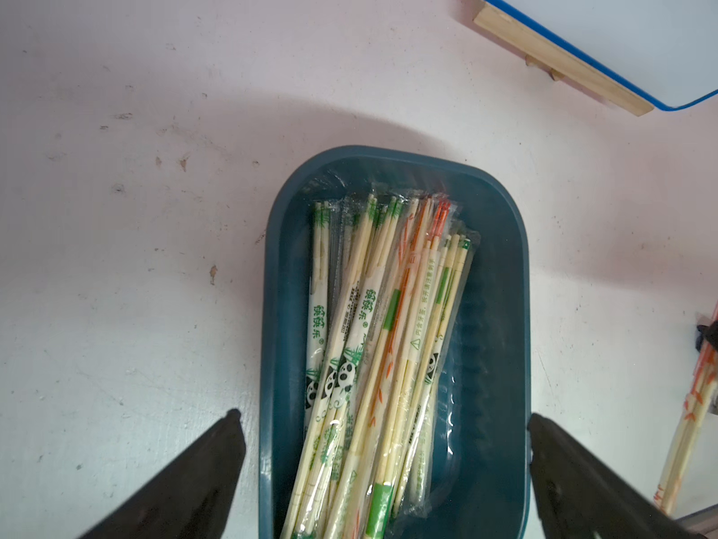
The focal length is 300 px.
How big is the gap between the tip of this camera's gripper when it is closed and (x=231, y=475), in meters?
0.049

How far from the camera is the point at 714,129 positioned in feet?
1.349

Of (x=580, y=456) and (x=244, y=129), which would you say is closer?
(x=580, y=456)

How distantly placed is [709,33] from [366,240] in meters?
0.307

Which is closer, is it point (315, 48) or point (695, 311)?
point (315, 48)

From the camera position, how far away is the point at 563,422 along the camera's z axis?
28.9cm

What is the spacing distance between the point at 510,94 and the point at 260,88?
8.74 inches

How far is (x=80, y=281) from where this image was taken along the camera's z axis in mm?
169

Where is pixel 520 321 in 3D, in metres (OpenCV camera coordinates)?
(0.111, 0.033, 0.199)

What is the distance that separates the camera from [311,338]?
19.5 cm

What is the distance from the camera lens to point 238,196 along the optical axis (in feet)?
0.636

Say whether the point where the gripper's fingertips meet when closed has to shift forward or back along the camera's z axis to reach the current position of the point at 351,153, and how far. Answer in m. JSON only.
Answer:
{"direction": "forward", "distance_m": 0.057}

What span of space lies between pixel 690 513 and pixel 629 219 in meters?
0.378

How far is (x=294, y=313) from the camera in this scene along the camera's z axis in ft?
0.660

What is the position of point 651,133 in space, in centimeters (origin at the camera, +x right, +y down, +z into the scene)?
(37.4, -16.3, 35.3)

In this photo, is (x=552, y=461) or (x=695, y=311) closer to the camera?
(x=552, y=461)

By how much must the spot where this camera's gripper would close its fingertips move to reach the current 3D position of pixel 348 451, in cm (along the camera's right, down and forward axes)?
(-1.3, 6.2, 10.4)

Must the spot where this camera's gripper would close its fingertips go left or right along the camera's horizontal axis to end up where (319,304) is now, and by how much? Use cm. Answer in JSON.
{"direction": "left", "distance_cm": 3.2}

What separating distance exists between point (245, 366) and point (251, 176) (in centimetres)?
11.3

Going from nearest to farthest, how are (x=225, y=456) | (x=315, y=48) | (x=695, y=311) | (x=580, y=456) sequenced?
(x=580, y=456) → (x=225, y=456) → (x=315, y=48) → (x=695, y=311)

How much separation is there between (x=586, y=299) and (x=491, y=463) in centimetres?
20.0

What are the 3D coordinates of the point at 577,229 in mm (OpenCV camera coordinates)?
(232, -40, 301)

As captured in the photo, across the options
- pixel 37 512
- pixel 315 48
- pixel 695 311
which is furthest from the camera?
pixel 695 311

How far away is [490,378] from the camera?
0.219 metres

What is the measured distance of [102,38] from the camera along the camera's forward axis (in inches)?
6.79

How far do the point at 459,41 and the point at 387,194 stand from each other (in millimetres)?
159

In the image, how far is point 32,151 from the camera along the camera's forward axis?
6.42 inches
